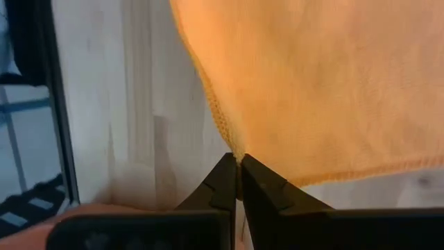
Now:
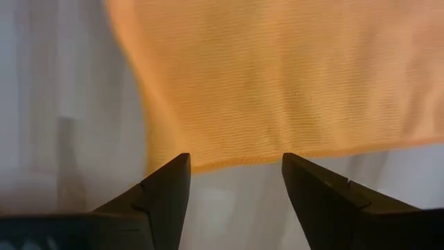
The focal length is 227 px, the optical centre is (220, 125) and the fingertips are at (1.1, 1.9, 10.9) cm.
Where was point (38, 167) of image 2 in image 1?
[140, 160]
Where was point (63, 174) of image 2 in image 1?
[158, 166]
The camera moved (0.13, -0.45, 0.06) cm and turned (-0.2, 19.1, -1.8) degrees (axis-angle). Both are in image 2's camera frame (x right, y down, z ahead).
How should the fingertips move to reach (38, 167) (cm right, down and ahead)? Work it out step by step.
In image 1: (140, 160)
Lens distortion: small
Without the rotation = (140, 160) rotated by (0.2, -19.1, 1.8) degrees = (38, 162)
Parallax in y = 162 - 167 = -5 px, too small to triangulate
Depth ≈ 16.6 cm
Right of the camera ≈ -13.5 cm
Down from the camera ≈ 3.1 cm
Offset = (right, down, depth) - fingertips = (-13.5, 3.1, 16.6) - (1.1, 1.9, 10.9) = (-14.6, 1.2, 5.7) cm
If I closed now, would that point be between the fingertips? no
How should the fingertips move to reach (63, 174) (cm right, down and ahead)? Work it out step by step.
In image 1: (158, 166)
Lens distortion: small
Without the rotation = (158, 166) rotated by (0.2, -19.1, 1.8) degrees = (63, 168)
Parallax in y = 168 - 174 = -6 px, too small to triangulate
Depth ≈ 16.8 cm
Right of the camera ≈ -11.8 cm
Down from the camera ≈ 3.7 cm
Offset = (right, down, depth) - fingertips = (-11.8, 3.7, 16.8) - (1.1, 1.9, 10.9) = (-12.9, 1.8, 5.9) cm
If I closed now, would that point be between the fingertips? no
